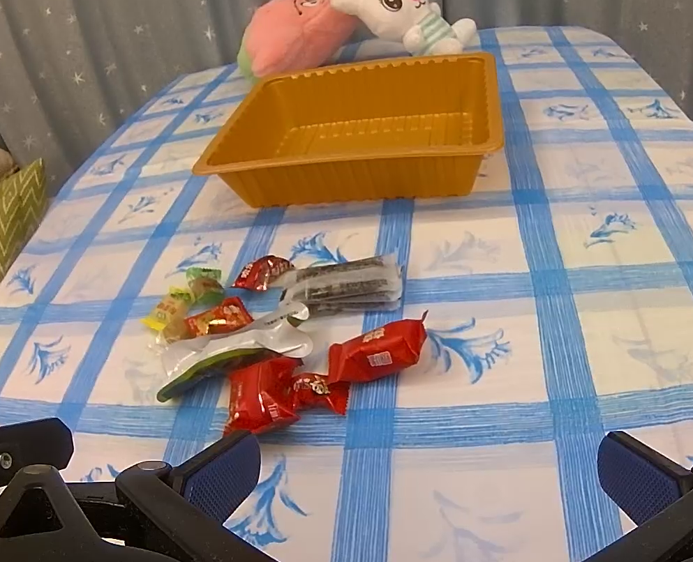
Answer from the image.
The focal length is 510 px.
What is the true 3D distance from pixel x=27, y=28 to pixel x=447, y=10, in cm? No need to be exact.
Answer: About 95cm apart.
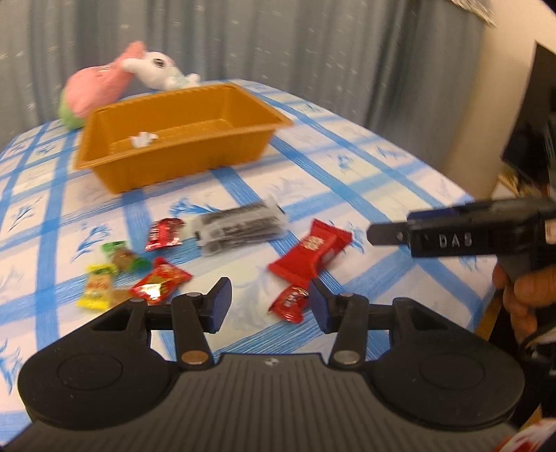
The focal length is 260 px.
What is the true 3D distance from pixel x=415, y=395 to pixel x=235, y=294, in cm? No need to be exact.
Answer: About 17cm apart.
